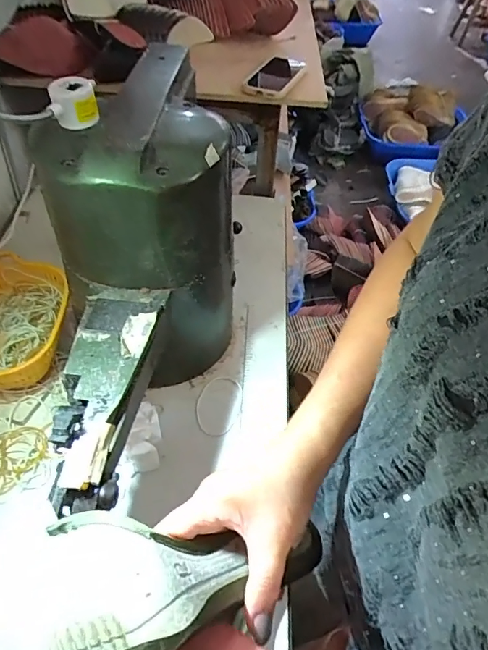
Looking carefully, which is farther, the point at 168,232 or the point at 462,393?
the point at 168,232

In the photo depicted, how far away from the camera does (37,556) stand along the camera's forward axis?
0.236 meters

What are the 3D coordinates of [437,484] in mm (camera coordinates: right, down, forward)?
(93, 77, 210)

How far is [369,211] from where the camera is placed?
6.418 feet

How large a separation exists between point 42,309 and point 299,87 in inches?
24.31

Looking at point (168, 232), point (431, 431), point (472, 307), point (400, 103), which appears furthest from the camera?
point (400, 103)

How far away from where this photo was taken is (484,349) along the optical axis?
18.3 cm

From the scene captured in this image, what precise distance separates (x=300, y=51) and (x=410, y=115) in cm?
147.2

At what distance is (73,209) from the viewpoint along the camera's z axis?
16.65 inches

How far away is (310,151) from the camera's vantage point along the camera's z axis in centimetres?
232.4

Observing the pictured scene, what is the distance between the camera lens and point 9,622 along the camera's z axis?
0.213m

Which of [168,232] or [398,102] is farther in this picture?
[398,102]

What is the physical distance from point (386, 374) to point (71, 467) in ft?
0.856

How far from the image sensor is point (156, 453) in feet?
1.805

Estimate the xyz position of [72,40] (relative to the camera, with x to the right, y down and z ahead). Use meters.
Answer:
(-0.310, -0.512, 0.787)

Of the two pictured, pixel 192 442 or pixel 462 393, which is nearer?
pixel 462 393

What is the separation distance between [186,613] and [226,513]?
68 millimetres

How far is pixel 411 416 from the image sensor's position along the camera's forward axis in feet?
0.753

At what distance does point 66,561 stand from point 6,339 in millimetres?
416

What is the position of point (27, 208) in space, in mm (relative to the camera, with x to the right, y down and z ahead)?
(-421, -226, 850)

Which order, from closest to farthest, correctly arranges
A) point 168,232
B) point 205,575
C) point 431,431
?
1. point 431,431
2. point 205,575
3. point 168,232

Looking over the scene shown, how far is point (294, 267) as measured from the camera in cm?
149.7

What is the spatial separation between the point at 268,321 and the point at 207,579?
47.7cm
